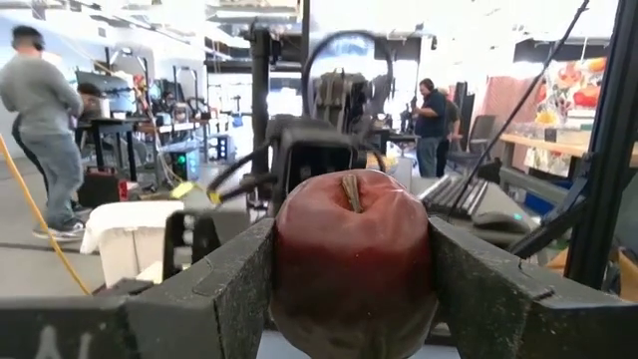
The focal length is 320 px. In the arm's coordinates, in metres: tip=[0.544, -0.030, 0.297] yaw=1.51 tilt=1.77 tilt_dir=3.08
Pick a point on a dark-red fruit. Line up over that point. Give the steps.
Dark-red fruit: at (351, 261)
Spot straight below the gripper: (351, 238)
Offset right in the image ~ -0.002 m
Offset up in the image ~ -0.018 m
Image right, in the arm's axes = (cos(yaw), sin(yaw)) = (cos(1.51), sin(1.51)) = (0.061, 0.998)
Image up, in the arm's axes = (-sin(yaw), cos(yaw)) = (-0.998, 0.061)
Move = offset right * image right + offset up * image up = -0.002 * (0.061, 0.998) + (-0.018) * (-0.998, 0.061) = (0.018, -0.003) m
New position = tip + move = (0.544, -0.030) + (0.018, -0.003) = (0.562, -0.033) m
Length of the move = sqrt(0.018**2 + (-0.003)**2) = 0.018 m
Lined up before the move (within 0.02 m)? 0.018 < 0.02, so yes
